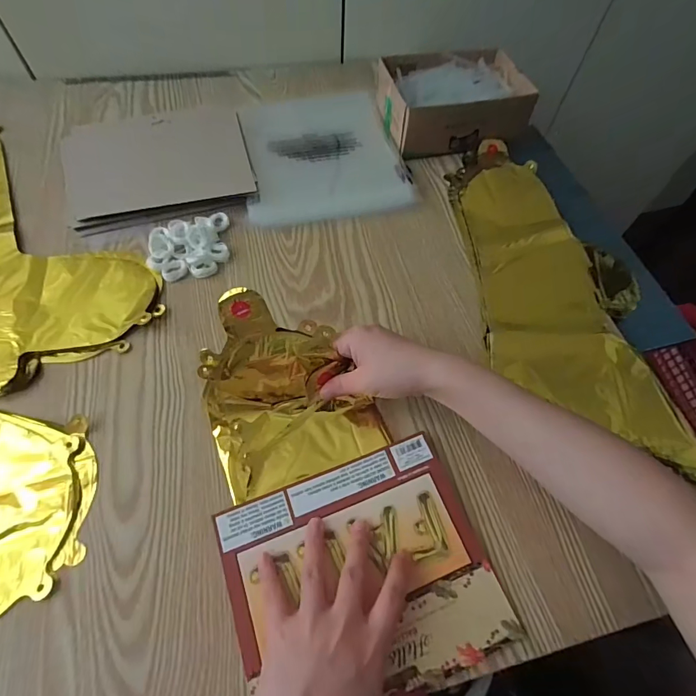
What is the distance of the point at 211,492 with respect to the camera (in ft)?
1.130

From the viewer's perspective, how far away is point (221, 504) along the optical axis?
340 mm

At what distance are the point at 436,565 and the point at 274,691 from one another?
5.57 inches

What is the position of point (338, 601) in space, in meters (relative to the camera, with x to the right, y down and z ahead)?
(-0.006, 0.173, 0.282)

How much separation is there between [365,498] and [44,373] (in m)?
0.322

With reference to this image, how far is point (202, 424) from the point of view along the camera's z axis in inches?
14.66

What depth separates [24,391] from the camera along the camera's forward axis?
381 mm

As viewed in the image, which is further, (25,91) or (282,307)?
(25,91)

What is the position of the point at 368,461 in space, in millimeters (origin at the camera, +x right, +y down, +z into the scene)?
(18, 99, 361)

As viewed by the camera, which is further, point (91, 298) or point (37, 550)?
point (91, 298)

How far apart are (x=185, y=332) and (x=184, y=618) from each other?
250 millimetres

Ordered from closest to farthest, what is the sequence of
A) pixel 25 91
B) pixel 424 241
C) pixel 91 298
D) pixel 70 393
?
pixel 70 393 → pixel 91 298 → pixel 424 241 → pixel 25 91

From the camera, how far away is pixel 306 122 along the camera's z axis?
1.942 feet

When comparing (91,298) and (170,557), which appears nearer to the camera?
(170,557)

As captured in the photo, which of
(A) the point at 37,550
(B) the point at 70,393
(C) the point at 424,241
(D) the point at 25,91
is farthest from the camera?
(D) the point at 25,91

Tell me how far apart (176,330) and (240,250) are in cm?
12.0

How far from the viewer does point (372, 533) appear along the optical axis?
0.334 meters

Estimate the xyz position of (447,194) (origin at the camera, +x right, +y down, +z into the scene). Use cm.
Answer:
(13.0, -20.0, 53.9)

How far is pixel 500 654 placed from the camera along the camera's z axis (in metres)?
0.299

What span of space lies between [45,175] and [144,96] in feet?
0.655

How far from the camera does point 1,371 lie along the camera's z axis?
0.377 meters

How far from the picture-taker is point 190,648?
0.966 ft

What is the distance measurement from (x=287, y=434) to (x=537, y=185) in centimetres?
45.4
